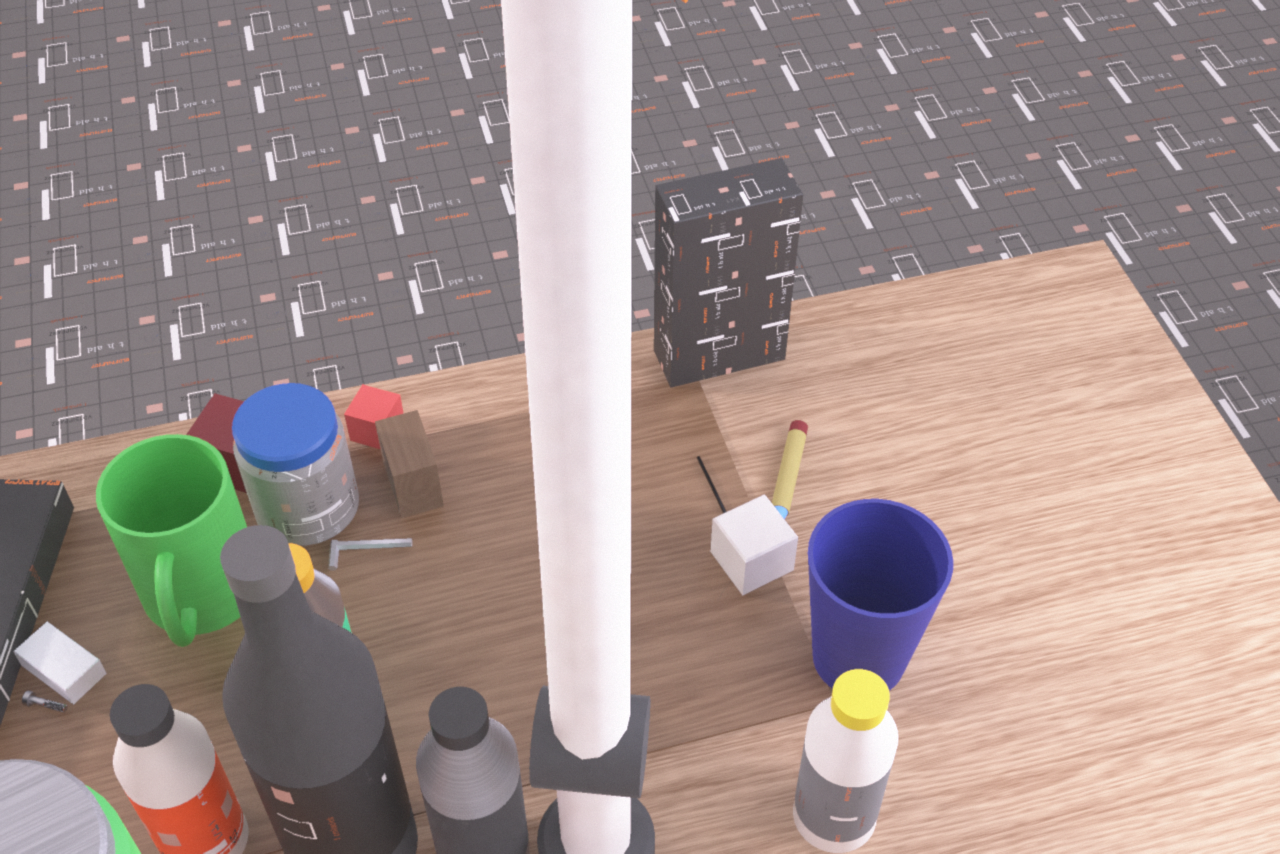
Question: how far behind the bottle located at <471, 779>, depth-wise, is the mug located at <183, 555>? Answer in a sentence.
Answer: The distance from the camera to the mug located at <183, 555> minus the distance to the bottle located at <471, 779> comes out to 5.6 in.

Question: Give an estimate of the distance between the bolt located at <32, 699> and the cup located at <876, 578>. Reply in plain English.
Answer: Straight-line distance, the bolt located at <32, 699> to the cup located at <876, 578>: 21.2 in.

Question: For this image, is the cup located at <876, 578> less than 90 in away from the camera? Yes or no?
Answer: yes

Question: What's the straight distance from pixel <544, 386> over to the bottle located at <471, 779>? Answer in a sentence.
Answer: From pixel <544, 386> to the bottle located at <471, 779> it is 11.8 in.

